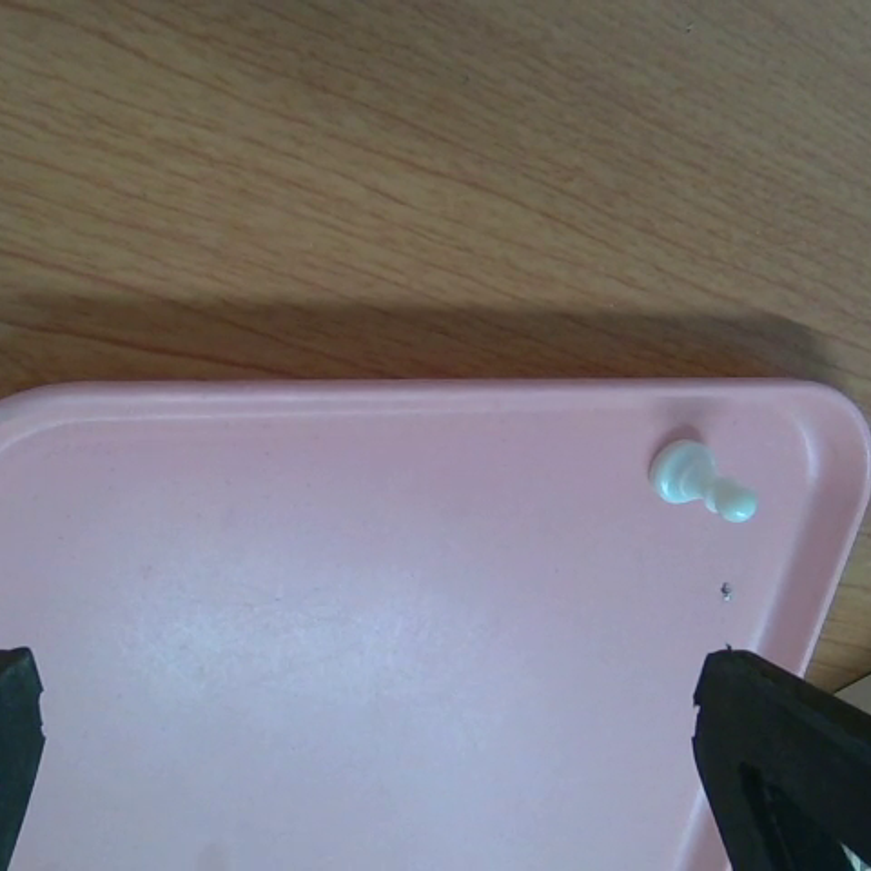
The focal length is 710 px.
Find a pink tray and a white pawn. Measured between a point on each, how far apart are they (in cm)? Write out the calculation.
Pink tray: at (352, 626), depth: about 16.4 cm
White pawn: at (683, 472), depth: about 16.8 cm
Offset across the image: about 8.6 cm
Depth offset = 16.8 - 16.4 = 0.4 cm
Total distance = sqrt(offset across the image^2 + depth offset^2) = sqrt(8.6^2 + 0.4^2) = 8.6 cm
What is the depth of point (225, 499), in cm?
14.3
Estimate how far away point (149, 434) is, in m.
0.134
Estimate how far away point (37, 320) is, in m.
0.123
